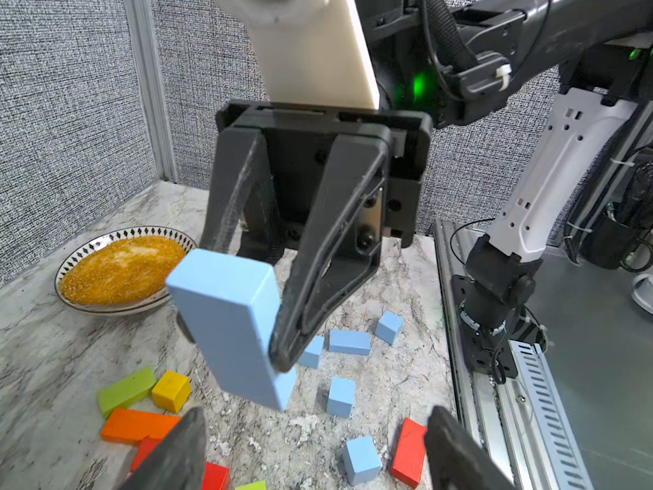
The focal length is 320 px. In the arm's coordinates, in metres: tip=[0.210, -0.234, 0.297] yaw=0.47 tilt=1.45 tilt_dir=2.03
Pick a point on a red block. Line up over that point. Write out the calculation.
Red block: pixel (216, 482)
Where the gripper would land: below the picture
Gap right in the picture ≈ -0.069 m
Gap up in the picture ≈ 0.079 m
Picture right, in the arm's axes = (cos(yaw), sin(yaw)) = (cos(0.47), sin(0.47)) = (0.892, 0.453)
Picture up, in the arm's axes = (-sin(yaw), cos(yaw)) = (-0.453, 0.892)
Move = gap right × picture right + gap up × picture up = -0.069 × (0.892, 0.453) + 0.079 × (-0.453, 0.892) = (-0.097, 0.039) m
New position = tip + move = (0.210, -0.234) + (-0.097, 0.039) = (0.113, -0.195) m
Distance to move = √((-0.097)² + 0.039²) = 0.105 m
Already lined up (within 0.02 m)? 0.105 ≥ 0.02, so no
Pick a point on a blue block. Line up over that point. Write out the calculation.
Blue block: pixel (222, 288)
Where the gripper would land: below the picture
Gap right in the picture ≈ -0.030 m
Gap up in the picture ≈ 0.023 m
Picture right, in the arm's axes = (cos(yaw), sin(yaw)) = (cos(0.47), sin(0.47)) = (0.892, 0.453)
Picture up, in the arm's axes = (-sin(yaw), cos(yaw)) = (-0.453, 0.892)
Move = gap right × picture right + gap up × picture up = -0.030 × (0.892, 0.453) + 0.023 × (-0.453, 0.892) = (-0.037, 0.007) m
New position = tip + move = (0.210, -0.234) + (-0.037, 0.007) = (0.173, -0.227) m
Distance to move = √((-0.037)² + 0.007²) = 0.038 m
Already lined up (within 0.02 m)? 0.038 ≥ 0.02, so no
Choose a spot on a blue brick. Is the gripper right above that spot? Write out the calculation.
Blue brick: pixel (347, 342)
Where the gripper would land: below the picture
Gap right in the picture ≈ 0.074 m
Gap up in the picture ≈ 0.253 m
Picture right, in the arm's axes = (cos(yaw), sin(yaw)) = (cos(0.47), sin(0.47)) = (0.892, 0.453)
Picture up, in the arm's axes = (-sin(yaw), cos(yaw)) = (-0.453, 0.892)
Move = gap right × picture right + gap up × picture up = 0.074 × (0.892, 0.453) + 0.253 × (-0.453, 0.892) = (-0.049, 0.259) m
New position = tip + move = (0.210, -0.234) + (-0.049, 0.259) = (0.161, 0.025) m
Distance to move = √((-0.049)² + 0.259²) = 0.264 m
Lined up (within 0.02 m)? 0.264 ≥ 0.02, so no
